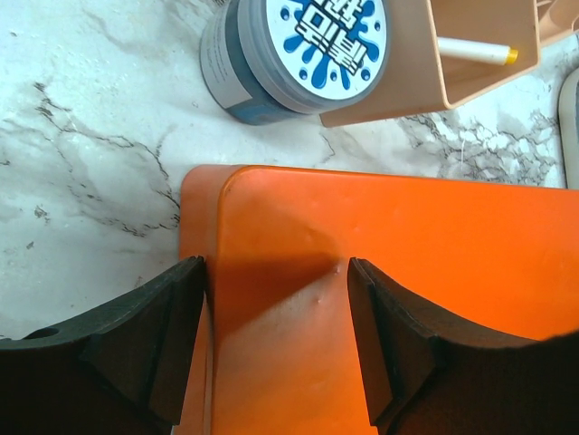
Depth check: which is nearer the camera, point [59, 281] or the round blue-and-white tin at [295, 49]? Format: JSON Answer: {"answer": "round blue-and-white tin at [295, 49]"}
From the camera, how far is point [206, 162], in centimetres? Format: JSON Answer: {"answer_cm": 19.1}
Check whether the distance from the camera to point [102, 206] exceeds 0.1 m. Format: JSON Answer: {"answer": true}
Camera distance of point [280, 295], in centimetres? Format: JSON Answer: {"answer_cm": 14.3}
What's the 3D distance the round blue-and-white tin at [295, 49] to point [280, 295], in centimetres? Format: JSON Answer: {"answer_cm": 9.6}
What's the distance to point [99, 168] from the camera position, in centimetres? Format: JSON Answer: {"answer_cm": 16.6}
